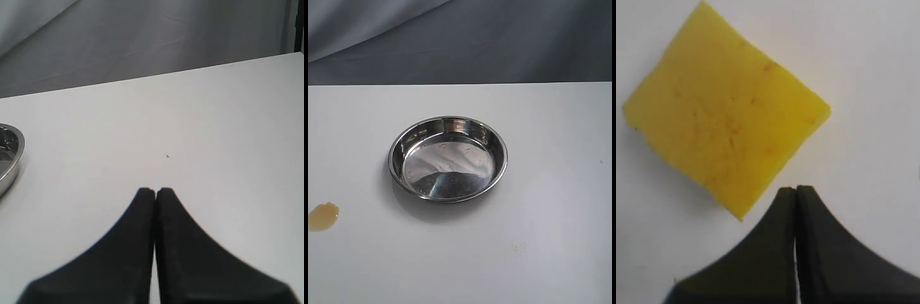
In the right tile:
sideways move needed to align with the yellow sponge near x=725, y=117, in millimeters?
Should be 47 millimeters left.

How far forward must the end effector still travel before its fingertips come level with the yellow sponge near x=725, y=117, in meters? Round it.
About 0.10 meters, forward only.

